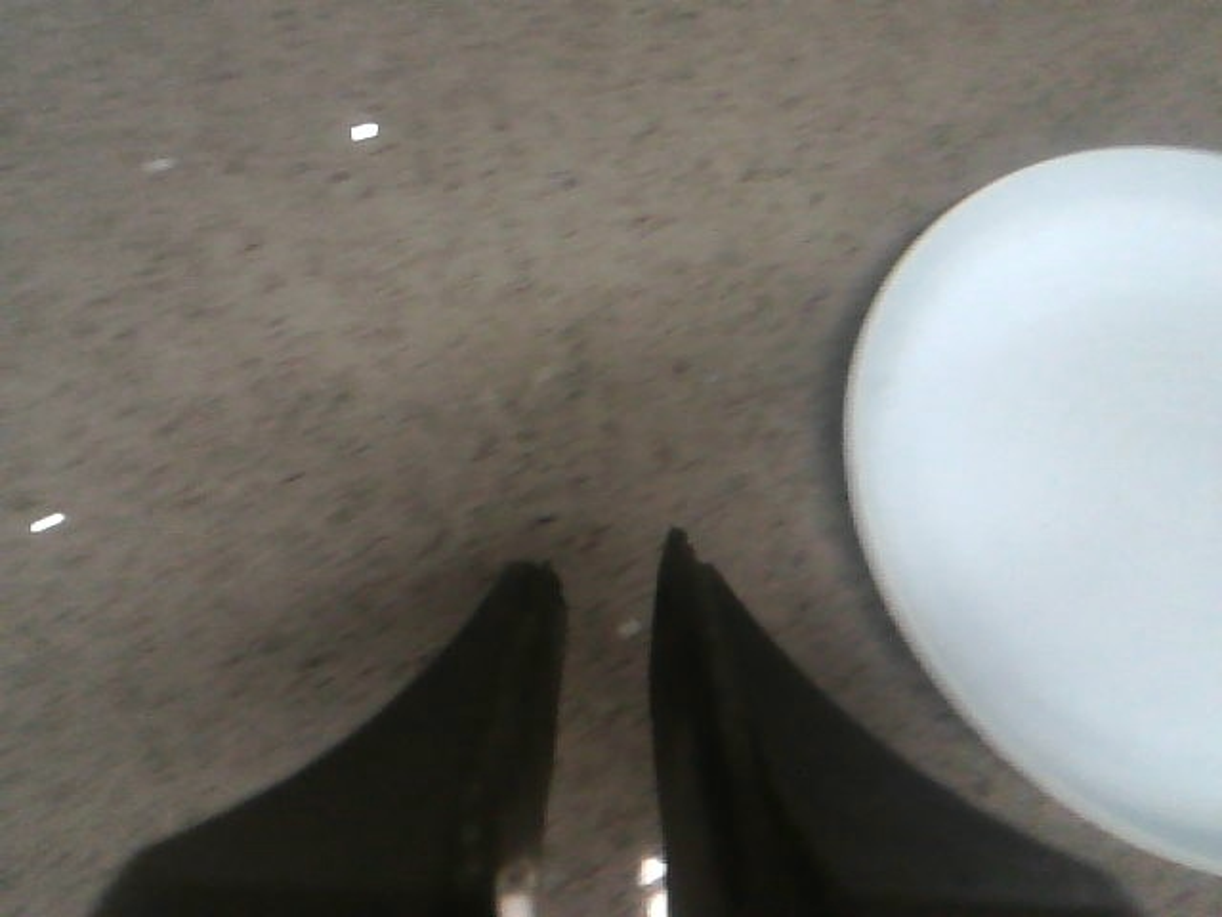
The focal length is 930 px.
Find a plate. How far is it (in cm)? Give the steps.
Location: (1033, 411)
Opposite edges: (1033, 167), (1033, 780)
Size in the image = 780 − 167 = 613 px
Real size ≈ 15.0 cm
Depth = focal length × real size ÷ size in the image = 930 × 15.0 ÷ 613 = 22.8 cm
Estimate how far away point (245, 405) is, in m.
0.243
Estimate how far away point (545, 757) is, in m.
0.110
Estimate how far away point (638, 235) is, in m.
0.260
